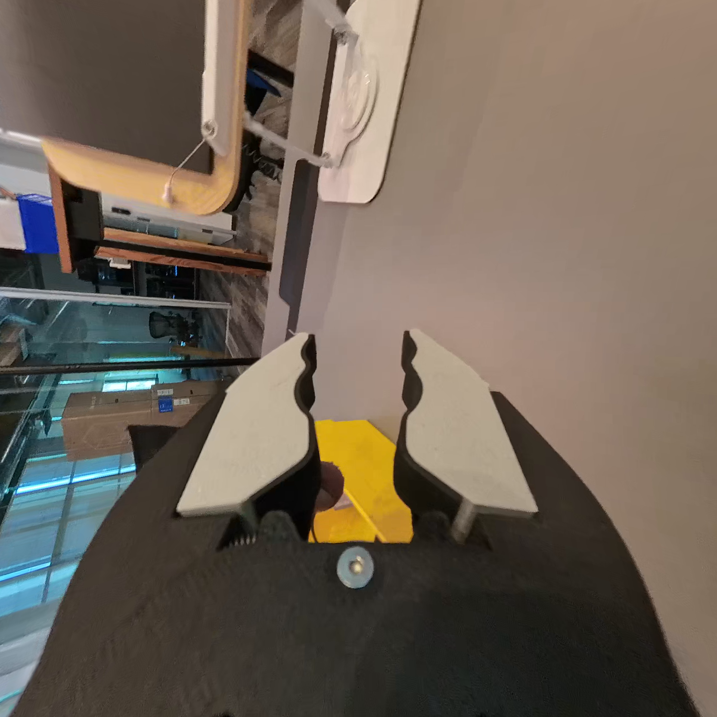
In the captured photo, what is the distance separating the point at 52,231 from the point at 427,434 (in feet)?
5.927

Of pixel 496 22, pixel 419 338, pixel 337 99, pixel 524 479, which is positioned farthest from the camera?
pixel 337 99

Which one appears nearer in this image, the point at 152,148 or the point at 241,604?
the point at 241,604

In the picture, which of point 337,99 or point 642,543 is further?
point 337,99

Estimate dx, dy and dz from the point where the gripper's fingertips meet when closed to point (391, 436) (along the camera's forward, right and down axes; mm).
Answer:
(209, 39, 102)

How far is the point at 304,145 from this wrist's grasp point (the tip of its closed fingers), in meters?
0.527

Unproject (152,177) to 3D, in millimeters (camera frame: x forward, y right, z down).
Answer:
(315, -215, -190)

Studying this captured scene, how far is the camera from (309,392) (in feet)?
0.342

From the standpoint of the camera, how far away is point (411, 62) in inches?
12.06

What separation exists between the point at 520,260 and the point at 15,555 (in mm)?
6595

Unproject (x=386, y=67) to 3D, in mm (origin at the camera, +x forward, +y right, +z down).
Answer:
(331, 31, -321)

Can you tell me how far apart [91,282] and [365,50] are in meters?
5.906

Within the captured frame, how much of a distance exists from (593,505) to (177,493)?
8.7 cm

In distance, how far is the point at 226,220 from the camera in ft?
12.052

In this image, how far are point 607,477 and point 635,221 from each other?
152 mm

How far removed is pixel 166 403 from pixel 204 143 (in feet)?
12.420

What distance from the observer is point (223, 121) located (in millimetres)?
275

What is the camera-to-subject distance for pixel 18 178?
263.9 centimetres

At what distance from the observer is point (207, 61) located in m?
0.253

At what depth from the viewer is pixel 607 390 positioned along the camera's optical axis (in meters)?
0.183

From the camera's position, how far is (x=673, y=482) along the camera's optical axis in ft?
0.529

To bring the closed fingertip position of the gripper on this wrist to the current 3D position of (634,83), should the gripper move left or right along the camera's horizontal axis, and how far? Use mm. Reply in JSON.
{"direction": "right", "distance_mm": 154}

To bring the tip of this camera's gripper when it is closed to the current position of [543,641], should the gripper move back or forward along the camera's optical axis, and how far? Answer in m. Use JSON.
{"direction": "back", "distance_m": 0.101}

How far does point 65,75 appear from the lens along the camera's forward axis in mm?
301

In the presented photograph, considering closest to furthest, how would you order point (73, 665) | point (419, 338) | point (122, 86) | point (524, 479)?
point (73, 665)
point (524, 479)
point (419, 338)
point (122, 86)

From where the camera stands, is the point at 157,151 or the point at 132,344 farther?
the point at 132,344

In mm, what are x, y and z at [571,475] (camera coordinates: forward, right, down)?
(67, 48, 26)
